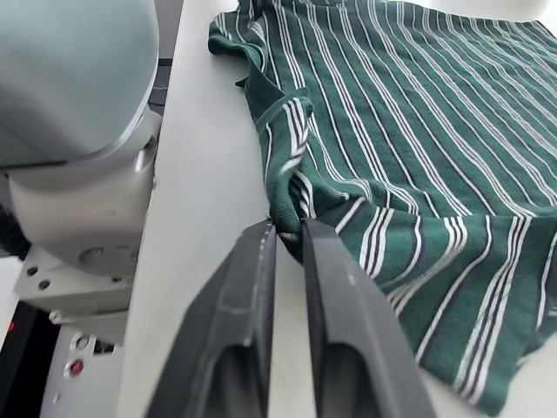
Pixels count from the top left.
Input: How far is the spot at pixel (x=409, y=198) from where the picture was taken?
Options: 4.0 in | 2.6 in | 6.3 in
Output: 6.3 in
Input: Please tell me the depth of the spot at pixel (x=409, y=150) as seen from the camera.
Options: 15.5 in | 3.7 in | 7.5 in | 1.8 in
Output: 7.5 in
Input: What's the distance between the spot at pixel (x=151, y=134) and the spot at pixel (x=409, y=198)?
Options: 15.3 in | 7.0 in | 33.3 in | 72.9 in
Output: 7.0 in
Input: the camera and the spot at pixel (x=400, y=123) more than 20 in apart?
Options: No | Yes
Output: No
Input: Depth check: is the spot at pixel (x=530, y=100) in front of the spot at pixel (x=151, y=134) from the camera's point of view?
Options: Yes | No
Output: No
